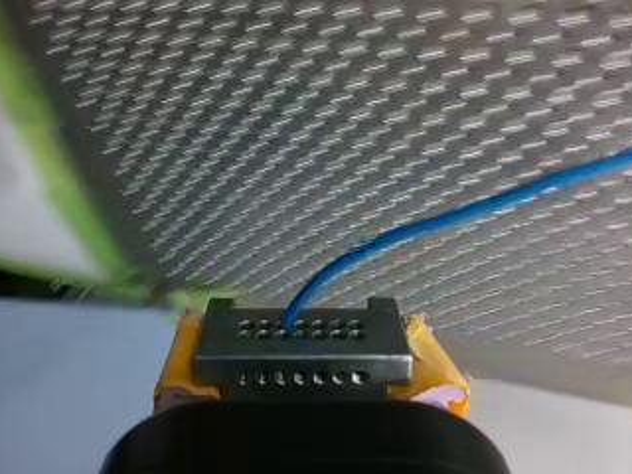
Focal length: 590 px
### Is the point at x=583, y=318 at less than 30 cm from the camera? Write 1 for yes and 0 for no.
0

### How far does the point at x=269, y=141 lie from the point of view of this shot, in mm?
371 mm

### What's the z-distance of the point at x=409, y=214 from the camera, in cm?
38.1 cm

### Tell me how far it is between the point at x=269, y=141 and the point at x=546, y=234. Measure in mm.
175 mm

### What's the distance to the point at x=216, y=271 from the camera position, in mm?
503 mm

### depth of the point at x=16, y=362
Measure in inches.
26.5 in

